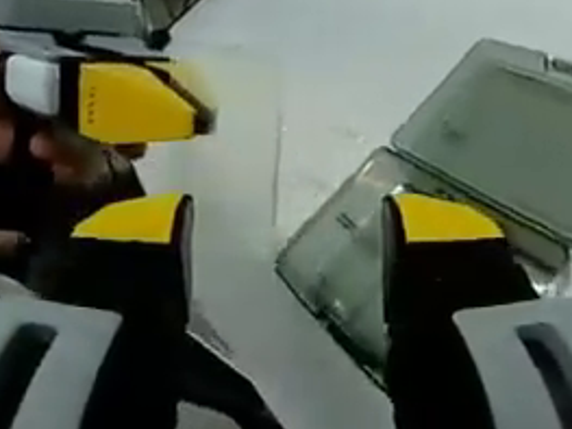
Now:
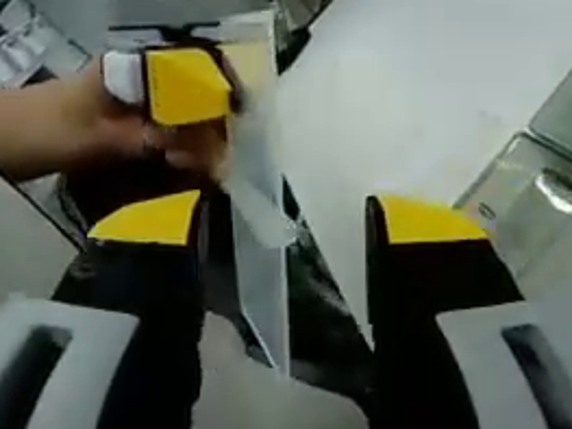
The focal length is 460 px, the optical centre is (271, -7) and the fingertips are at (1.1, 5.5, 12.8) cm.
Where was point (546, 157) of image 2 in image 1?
[407, 172]
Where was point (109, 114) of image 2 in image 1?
out of view
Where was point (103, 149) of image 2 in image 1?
out of view
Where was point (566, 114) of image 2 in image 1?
[429, 132]
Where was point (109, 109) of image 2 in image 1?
out of view
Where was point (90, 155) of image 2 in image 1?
out of view
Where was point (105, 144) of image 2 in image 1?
out of view
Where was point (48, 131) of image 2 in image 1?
out of view
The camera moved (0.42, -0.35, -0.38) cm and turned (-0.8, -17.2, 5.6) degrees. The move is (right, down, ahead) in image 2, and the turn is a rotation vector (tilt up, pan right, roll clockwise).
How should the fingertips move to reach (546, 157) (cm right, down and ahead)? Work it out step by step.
Same point in image 1: (407, 172)
Lens distortion: too large to triangulate
Depth by eye: about 26.3 cm
Right of the camera: about 19.1 cm
Down from the camera: about 11.4 cm
From the fingertips = (right, down, depth) - fingertips = (19.1, 11.4, 26.3) - (1.1, 5.5, 12.8) = (18.0, 5.9, 13.5) cm
Would the fingertips close on that exact spot? no
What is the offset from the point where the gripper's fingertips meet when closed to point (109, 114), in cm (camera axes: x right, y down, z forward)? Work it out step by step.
Same point in image 1: out of view, so can't triangulate
Depth by eye: about 29.1 cm
Right of the camera: about -11.0 cm
Down from the camera: about 8.2 cm
From the fingertips = (right, down, depth) - fingertips = (-11.0, 8.2, 29.1) - (1.1, 5.5, 12.8) = (-12.1, 2.7, 16.3) cm
Would the fingertips close on that exact spot? no
